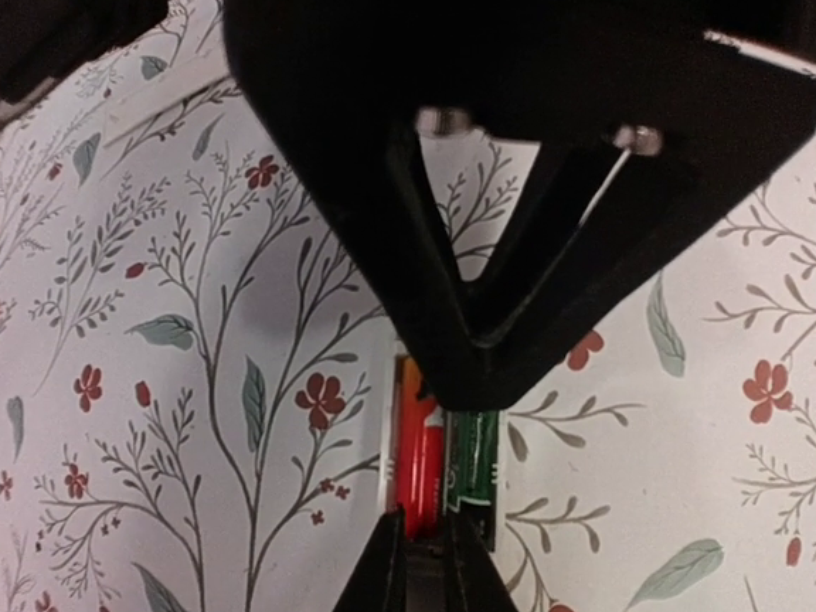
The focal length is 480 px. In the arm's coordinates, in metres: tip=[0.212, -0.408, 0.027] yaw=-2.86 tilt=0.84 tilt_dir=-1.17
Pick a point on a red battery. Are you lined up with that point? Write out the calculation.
Red battery: pixel (421, 421)
Going straight down, the gripper lands at: (429, 528)
Offset right in the picture ≈ -0.001 m
Offset up in the picture ≈ 0.025 m
Picture right, in the arm's axes = (cos(yaw), sin(yaw)) = (cos(-2.86), sin(-2.86)) = (-0.961, -0.278)
Picture up, in the arm's axes = (-sin(yaw), cos(yaw)) = (0.278, -0.961)
Move = offset right · picture right + offset up · picture up = -0.001 · (-0.961, -0.278) + 0.025 · (0.278, -0.961) = (0.008, -0.024) m
Target = tip + move = (0.212, -0.408) + (0.008, -0.024) = (0.220, -0.432) m
Distance to move = √(0.008² + (-0.024)²) = 0.025 m
Lined up (within 0.02 m)? 0.025 ≥ 0.02, so no
